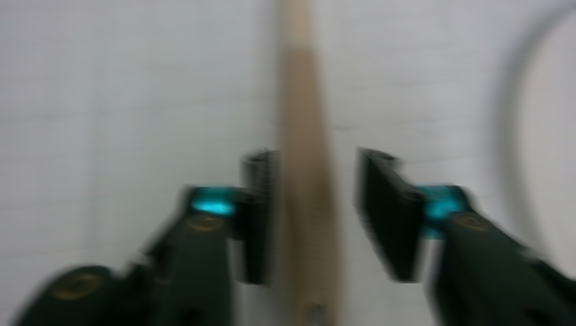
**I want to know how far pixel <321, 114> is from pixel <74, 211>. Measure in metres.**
0.111 metres

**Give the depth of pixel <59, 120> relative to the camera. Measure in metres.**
0.128 metres

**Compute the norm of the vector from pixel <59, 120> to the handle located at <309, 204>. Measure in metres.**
0.116 metres

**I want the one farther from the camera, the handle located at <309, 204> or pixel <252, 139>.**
pixel <252, 139>

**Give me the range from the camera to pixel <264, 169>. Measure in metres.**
0.085 metres

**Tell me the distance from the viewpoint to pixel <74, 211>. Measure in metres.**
0.119 metres

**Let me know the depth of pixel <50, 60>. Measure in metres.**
0.134 metres

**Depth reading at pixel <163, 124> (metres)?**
0.130 metres

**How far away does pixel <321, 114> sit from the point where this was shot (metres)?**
0.134 metres

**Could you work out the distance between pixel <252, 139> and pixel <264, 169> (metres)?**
0.049 metres

